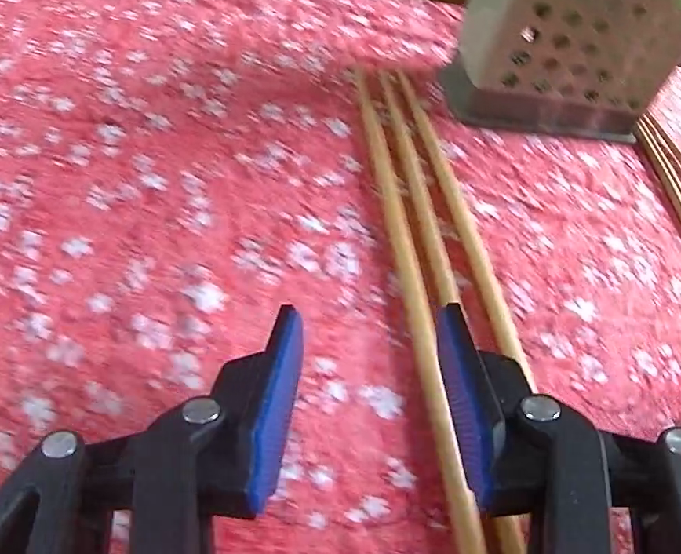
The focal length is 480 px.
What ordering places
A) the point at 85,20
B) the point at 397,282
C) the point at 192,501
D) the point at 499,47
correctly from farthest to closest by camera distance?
the point at 85,20, the point at 499,47, the point at 397,282, the point at 192,501

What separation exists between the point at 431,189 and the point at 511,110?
0.248 feet

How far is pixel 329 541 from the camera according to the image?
126 mm

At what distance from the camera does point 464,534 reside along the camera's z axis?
12.9cm

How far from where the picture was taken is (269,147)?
0.686 feet

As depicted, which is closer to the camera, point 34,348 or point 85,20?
point 34,348

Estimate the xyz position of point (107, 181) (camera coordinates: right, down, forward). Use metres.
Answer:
(-0.099, -0.037, 0.184)

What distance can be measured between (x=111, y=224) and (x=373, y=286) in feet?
0.34

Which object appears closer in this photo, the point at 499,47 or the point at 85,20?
the point at 499,47

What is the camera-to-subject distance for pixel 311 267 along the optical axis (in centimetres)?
17.7

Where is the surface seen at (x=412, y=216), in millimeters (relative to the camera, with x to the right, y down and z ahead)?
(30, -25, 199)

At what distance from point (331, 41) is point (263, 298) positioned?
17.9 centimetres

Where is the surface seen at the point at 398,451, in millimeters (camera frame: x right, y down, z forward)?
(17, 55, 144)

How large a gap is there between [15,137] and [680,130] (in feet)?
1.42

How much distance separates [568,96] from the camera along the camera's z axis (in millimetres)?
227

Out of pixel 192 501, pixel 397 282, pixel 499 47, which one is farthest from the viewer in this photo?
pixel 499 47

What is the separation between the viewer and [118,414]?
5.34 inches

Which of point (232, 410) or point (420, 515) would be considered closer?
point (232, 410)

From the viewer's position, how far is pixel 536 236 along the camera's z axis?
202 millimetres

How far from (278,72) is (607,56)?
7.00 inches

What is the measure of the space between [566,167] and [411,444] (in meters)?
0.17

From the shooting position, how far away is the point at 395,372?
15.9 centimetres

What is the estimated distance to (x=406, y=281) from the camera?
0.581ft
